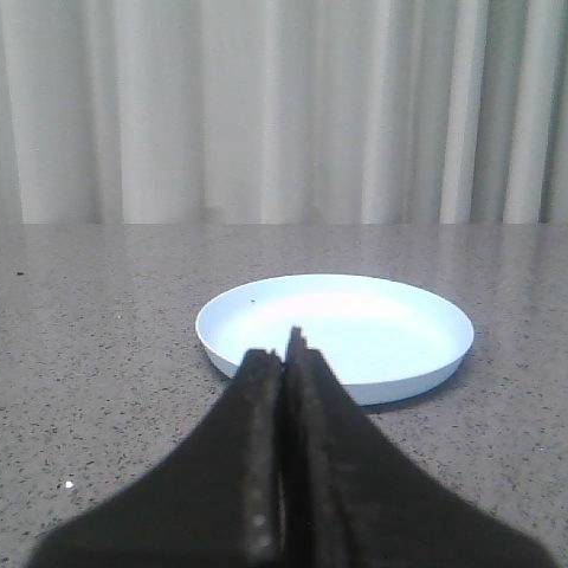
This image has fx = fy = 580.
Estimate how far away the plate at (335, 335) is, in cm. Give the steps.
Physical span ≈ 18.0 cm
Opposite edges: (203, 308), (462, 360)
Apparent span = √((462 - 203)² + (360 - 308)²) = 264 px
Distance from the camera = focal length × physical span / apparent span = 580 × 18.0 / 264 = 39.5 cm
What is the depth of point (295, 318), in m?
0.448
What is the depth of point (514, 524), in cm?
23.8
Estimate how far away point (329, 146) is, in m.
0.753
